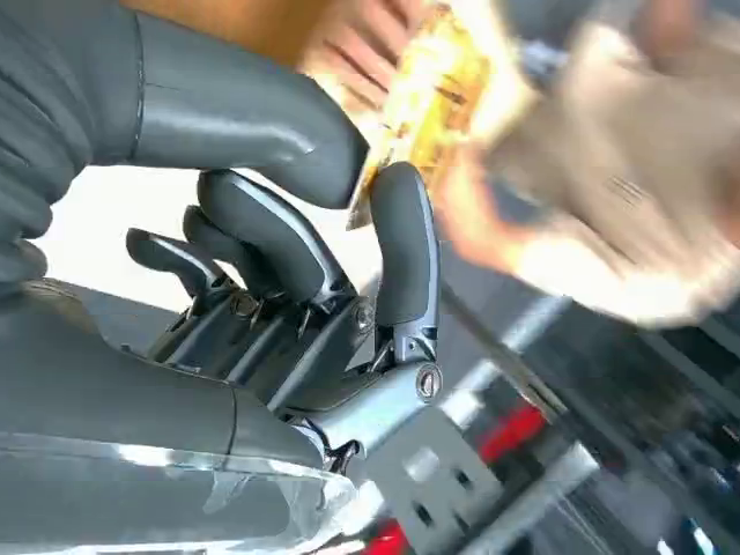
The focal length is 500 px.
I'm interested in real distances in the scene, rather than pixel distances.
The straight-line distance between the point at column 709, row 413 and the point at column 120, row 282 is 11.8ft.
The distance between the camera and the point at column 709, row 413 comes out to 9.9ft.
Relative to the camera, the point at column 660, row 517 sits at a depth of 9.8ft.
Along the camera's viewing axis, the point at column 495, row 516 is 2.9ft out.
